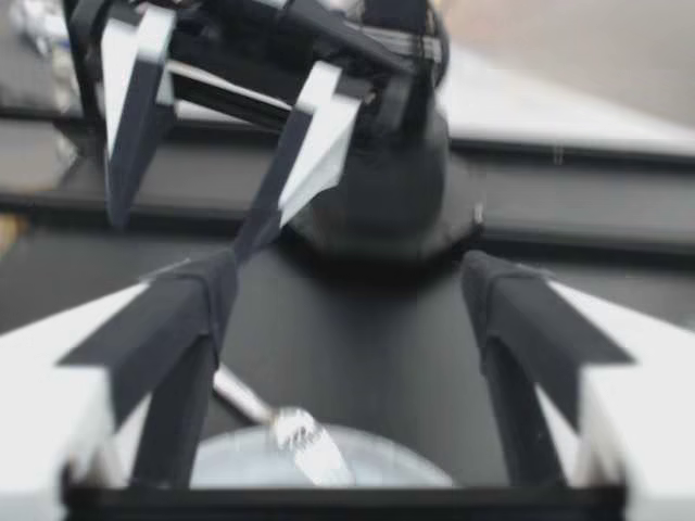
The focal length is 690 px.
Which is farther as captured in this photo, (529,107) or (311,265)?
(529,107)

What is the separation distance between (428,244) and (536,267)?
0.107 meters

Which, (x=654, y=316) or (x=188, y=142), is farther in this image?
(x=188, y=142)

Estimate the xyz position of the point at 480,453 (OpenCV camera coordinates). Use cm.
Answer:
(9.1, 12.3, 46.3)

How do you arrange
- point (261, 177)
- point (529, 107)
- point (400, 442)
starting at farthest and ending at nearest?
point (529, 107) → point (261, 177) → point (400, 442)

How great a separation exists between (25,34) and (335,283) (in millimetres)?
2574

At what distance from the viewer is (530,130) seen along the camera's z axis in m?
0.821

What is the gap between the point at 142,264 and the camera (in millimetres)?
599

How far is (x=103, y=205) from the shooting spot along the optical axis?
2.106ft

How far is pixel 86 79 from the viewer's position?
741 mm

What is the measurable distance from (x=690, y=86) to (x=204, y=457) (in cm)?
69.4

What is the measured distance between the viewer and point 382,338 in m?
0.543

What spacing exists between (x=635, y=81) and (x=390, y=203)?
0.422 meters

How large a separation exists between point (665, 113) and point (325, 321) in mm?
533

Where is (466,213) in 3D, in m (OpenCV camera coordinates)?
(0.113, -0.052, 0.638)

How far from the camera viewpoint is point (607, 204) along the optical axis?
71.0cm

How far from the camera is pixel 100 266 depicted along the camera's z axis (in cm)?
59.3

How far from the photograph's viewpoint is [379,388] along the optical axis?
0.502 meters

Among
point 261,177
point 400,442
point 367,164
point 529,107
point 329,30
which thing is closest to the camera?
point 329,30

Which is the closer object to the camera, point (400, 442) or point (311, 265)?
point (400, 442)

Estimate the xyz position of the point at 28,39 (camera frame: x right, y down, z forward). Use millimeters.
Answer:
(-1211, -887, 2651)

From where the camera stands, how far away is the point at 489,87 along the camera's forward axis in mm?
900

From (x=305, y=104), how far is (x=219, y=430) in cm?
26.7
